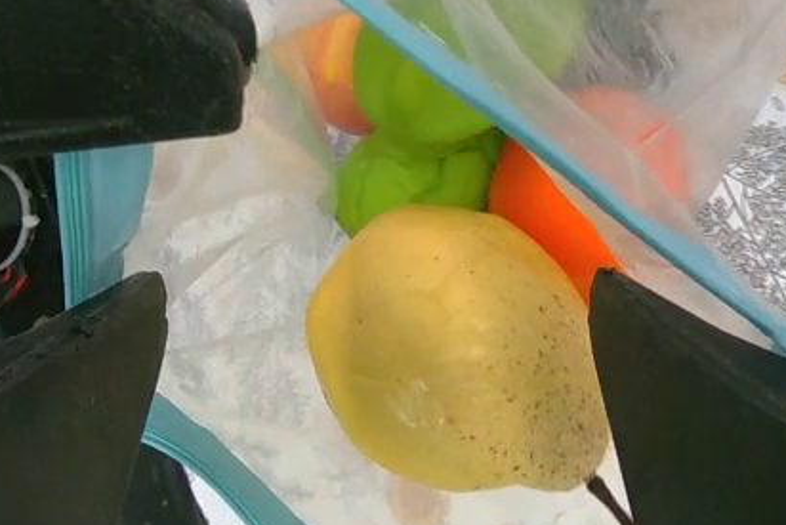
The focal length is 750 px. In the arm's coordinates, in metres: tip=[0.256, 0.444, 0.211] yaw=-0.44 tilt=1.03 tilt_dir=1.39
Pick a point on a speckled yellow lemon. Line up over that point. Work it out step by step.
Speckled yellow lemon: at (449, 344)
Spot straight below the gripper: (430, 285)
Offset right in the image ~ 0.005 m
Offset up in the image ~ -0.013 m
Image right, in the arm's axes = (cos(yaw), sin(yaw)) = (cos(-0.44), sin(-0.44)) = (0.905, -0.426)
Image up, in the arm's axes = (-sin(yaw), cos(yaw)) = (0.426, 0.905)
Move = offset right * image right + offset up * image up = 0.005 * (0.905, -0.426) + (-0.013) * (0.426, 0.905) = (-0.001, -0.014) m
New position = tip + move = (0.256, 0.444) + (-0.001, -0.014) = (0.255, 0.430) m
Length of the move = sqrt((-0.001)**2 + (-0.014)**2) = 0.014 m
Lined up before moving (within 0.02 m)? 0.014 < 0.02, so yes
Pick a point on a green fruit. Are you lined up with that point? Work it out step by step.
Green fruit: at (407, 174)
Spot straight below the gripper: (430, 285)
Offset right in the image ~ -0.030 m
Offset up in the image ~ 0.036 m
Image right, in the arm's axes = (cos(yaw), sin(yaw)) = (cos(-0.44), sin(-0.44)) = (0.905, -0.426)
Image up, in the arm's axes = (-sin(yaw), cos(yaw)) = (0.426, 0.905)
Move = offset right * image right + offset up * image up = -0.030 * (0.905, -0.426) + 0.036 * (0.426, 0.905) = (-0.012, 0.045) m
New position = tip + move = (0.256, 0.444) + (-0.012, 0.045) = (0.244, 0.489) m
Length of the move = sqrt((-0.012)**2 + 0.045**2) = 0.047 m
Lined up (within 0.02 m)? 0.047 >= 0.02, so no
